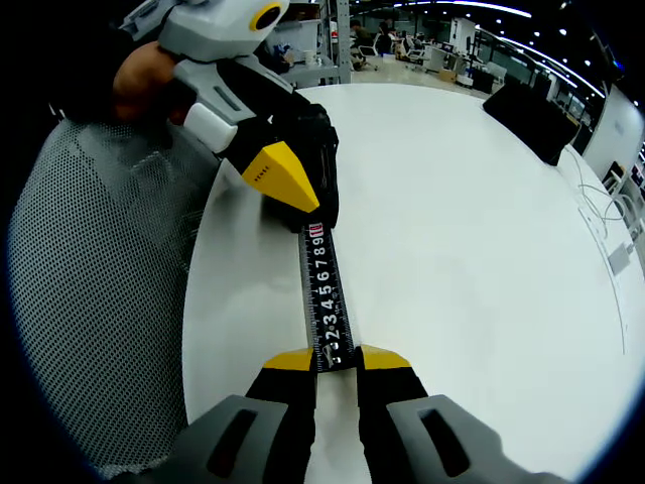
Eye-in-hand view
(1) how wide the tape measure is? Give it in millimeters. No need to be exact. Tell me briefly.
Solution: From the image, the width of the tape measure is estimated at 24 millimetres.
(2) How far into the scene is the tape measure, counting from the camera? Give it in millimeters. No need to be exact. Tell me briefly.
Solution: The z-distance from the camera to the tape measure is 124 millimetres.
